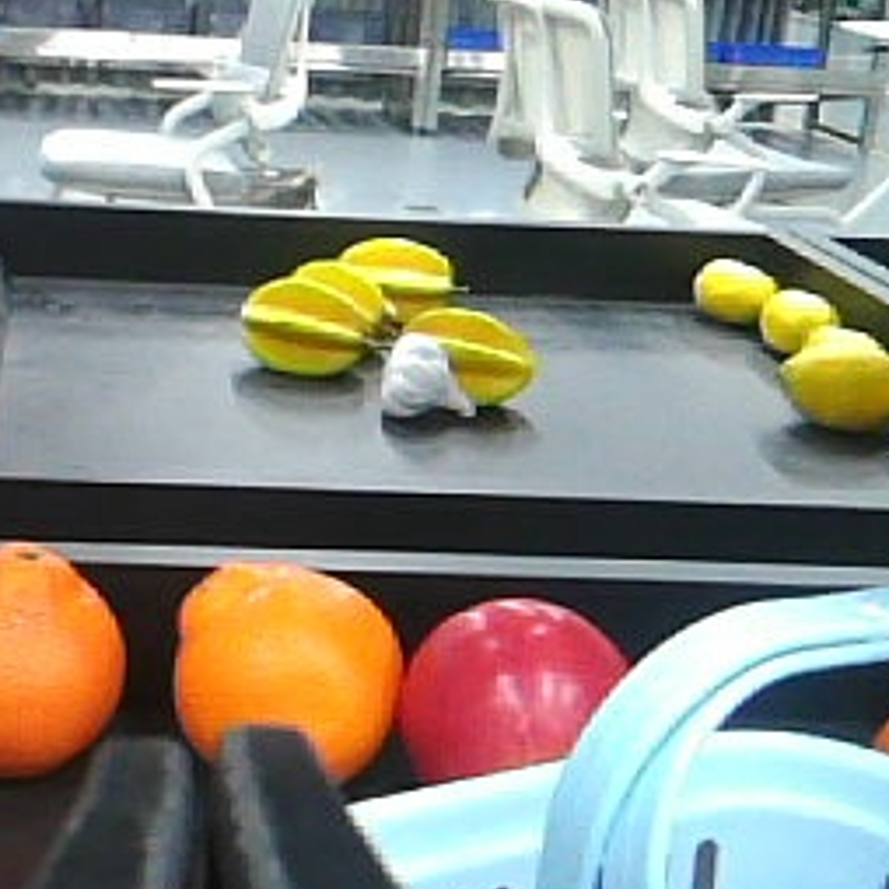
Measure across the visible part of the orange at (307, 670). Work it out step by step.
Physical size: about 8.8 cm
Endpoints: (180, 649), (398, 685)
Size in pixels = sqrt((398 - 180)^2 + (685 - 649)^2) = 221 px
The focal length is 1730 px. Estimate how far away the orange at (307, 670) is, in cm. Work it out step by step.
Distance from the camera = focal length * physical size / size in pixels = 1730 * 8.8 / 221 = 68.9 cm
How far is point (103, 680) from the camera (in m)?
0.70
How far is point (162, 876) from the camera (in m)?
0.10
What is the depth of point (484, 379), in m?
1.20
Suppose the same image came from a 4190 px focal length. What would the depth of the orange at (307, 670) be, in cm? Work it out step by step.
Distance from the camera = focal length * physical size / size in pixels = 4190 * 8.8 / 221 = 166.8 cm
